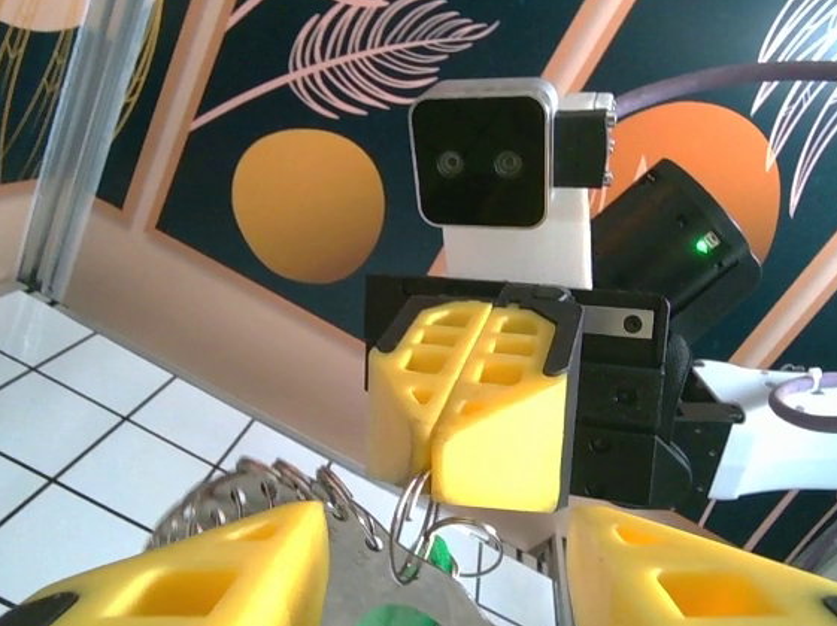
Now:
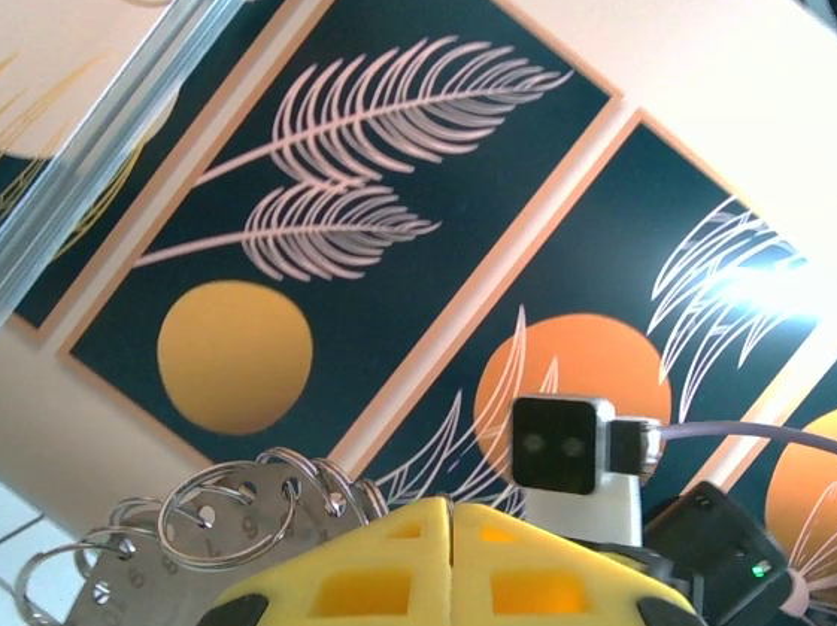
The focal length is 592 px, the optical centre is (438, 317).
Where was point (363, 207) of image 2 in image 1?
[409, 19]
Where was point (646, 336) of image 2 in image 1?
[750, 117]
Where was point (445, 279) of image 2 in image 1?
hidden
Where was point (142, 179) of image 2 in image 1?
[173, 33]
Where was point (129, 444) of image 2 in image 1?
[231, 305]
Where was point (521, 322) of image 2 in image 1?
hidden
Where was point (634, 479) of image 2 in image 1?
moved
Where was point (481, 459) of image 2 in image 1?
hidden
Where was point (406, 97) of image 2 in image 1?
out of view
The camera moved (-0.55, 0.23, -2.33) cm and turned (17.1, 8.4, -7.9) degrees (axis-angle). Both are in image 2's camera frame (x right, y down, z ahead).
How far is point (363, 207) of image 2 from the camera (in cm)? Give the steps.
Same point in image 1: (409, 19)
Lens distortion: small
With the camera's turn undone = (409, 19) rotated by (-17.1, -8.4, 7.9) degrees = (354, 207)
Shift in x = 354 − 363 = -9 px, too small to triangulate
Estimated depth ≈ 66.4 cm
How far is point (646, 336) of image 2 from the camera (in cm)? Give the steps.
Same point in image 1: (750, 117)
Lens distortion: small
With the camera's turn undone = (750, 117) rotated by (-17.1, -8.4, 7.9) degrees = (646, 341)
Shift in y = 341 − 336 = 5 px, too small to triangulate
Estimated depth ≈ 67.3 cm
